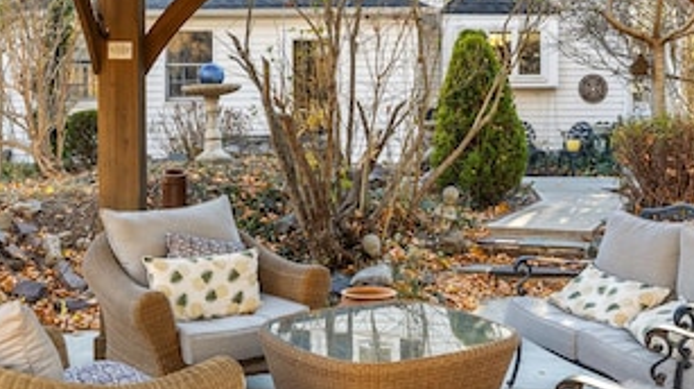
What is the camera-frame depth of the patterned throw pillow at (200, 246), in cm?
470.7
